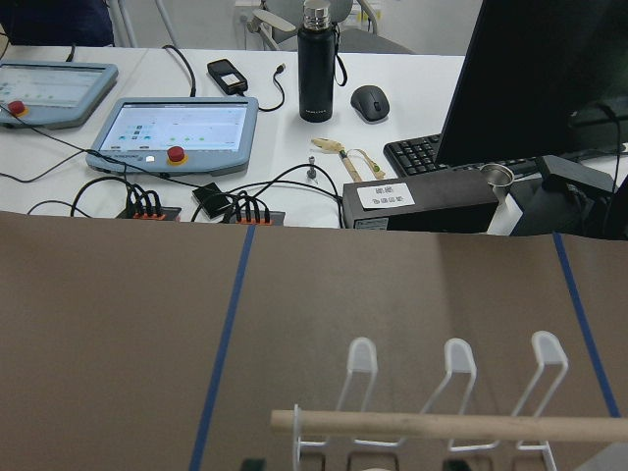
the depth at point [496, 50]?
513 mm

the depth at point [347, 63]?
1106 mm

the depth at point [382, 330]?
505 mm

